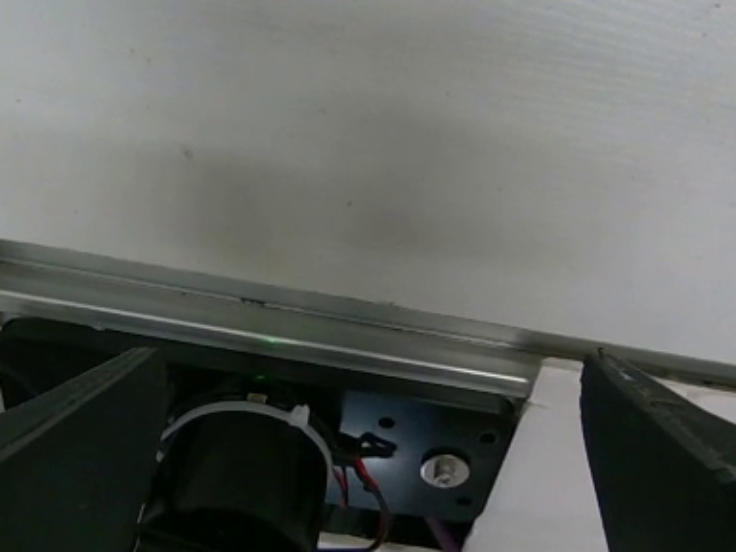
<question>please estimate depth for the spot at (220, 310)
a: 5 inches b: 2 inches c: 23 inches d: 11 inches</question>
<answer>d</answer>
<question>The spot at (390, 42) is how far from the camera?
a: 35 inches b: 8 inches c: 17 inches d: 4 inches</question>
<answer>b</answer>
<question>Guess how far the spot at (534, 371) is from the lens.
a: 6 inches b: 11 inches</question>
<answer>b</answer>
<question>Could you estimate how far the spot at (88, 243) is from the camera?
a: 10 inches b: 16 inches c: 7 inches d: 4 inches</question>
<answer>a</answer>
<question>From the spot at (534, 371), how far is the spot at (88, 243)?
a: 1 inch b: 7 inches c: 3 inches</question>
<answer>b</answer>
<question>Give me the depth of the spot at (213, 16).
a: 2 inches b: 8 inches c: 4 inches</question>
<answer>b</answer>
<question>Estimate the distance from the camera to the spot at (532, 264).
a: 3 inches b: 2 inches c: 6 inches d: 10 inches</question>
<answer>d</answer>
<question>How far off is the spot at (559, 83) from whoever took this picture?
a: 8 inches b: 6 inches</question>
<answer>a</answer>
